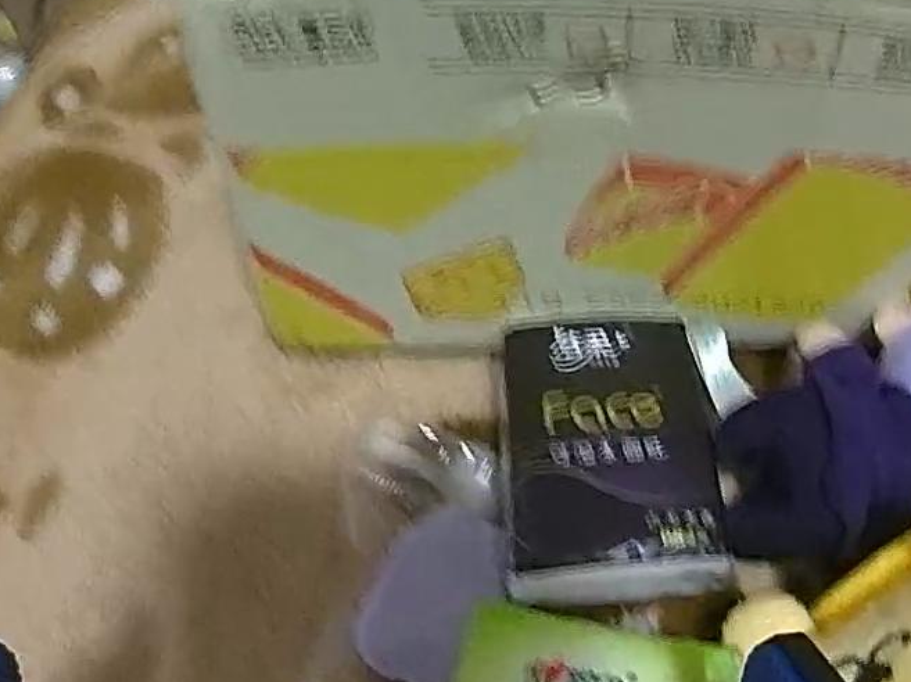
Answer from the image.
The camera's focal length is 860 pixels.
1. Should the camera swing right or left to carry the open cardboard box located at column 673, row 158 away from the centre of the view?
left
2. Measured horizontally, which side edge of the photo is a longer distance from the black tissue pack: left or right?
left
3. Suppose the open cardboard box located at column 673, row 158 moved straight down the image without any sideways drift. Would it end up in the left half of the frame?
no
